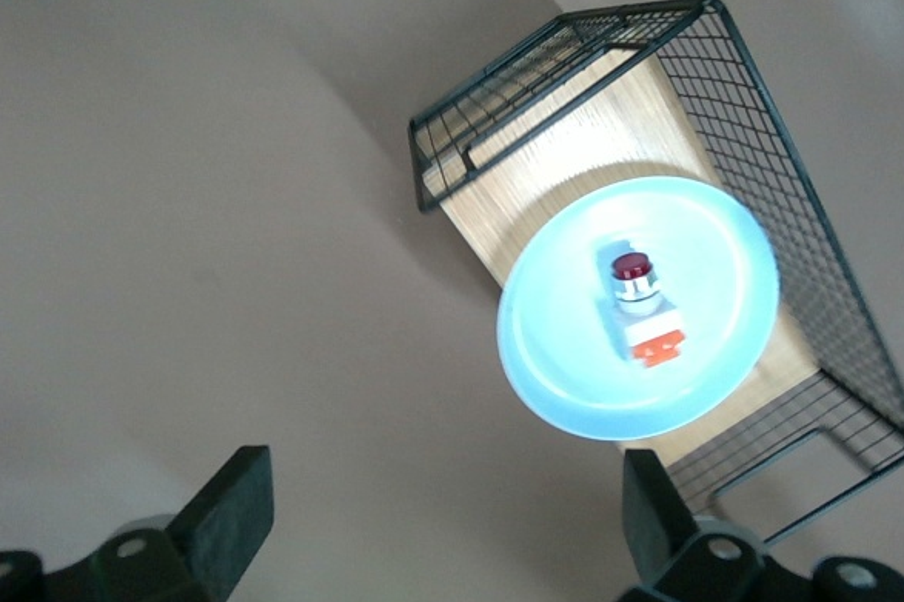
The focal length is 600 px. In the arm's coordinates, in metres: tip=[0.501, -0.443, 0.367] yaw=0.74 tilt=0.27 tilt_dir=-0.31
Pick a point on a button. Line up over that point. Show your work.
Button: at (639, 305)
Where the gripper would land: (412, 194)
Offset right in the image ≈ 0.133 m
Offset up in the image ≈ -0.037 m
Image right, in the arm's axes = (cos(yaw), sin(yaw)) = (cos(0.74), sin(0.74)) = (0.738, 0.674)
Image up, in the arm's axes = (-sin(yaw), cos(yaw)) = (-0.674, 0.738)
Move = offset right · image right + offset up · image up = 0.133 · (0.738, 0.674) + (-0.037) · (-0.674, 0.738) = (0.123, 0.062) m
New position = tip + move = (0.501, -0.443) + (0.123, 0.062) = (0.624, -0.381) m
Length of the move = √(0.123² + 0.062²) = 0.138 m
Lined up before the move (within 0.02 m)? 0.138 ≥ 0.02, so no
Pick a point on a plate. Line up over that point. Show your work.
Plate: at (549, 327)
Where the gripper would land: (412, 194)
Offset right in the image ≈ 0.082 m
Offset up in the image ≈ -0.060 m
Image right, in the arm's axes = (cos(yaw), sin(yaw)) = (cos(0.74), sin(0.74)) = (0.738, 0.674)
Image up, in the arm's axes = (-sin(yaw), cos(yaw)) = (-0.674, 0.738)
Move = offset right · image right + offset up · image up = 0.082 · (0.738, 0.674) + (-0.060) · (-0.674, 0.738) = (0.101, 0.011) m
New position = tip + move = (0.501, -0.443) + (0.101, 0.011) = (0.602, -0.432) m
Length of the move = √(0.101² + 0.011²) = 0.102 m
Lined up before the move (within 0.02 m)? 0.102 ≥ 0.02, so no
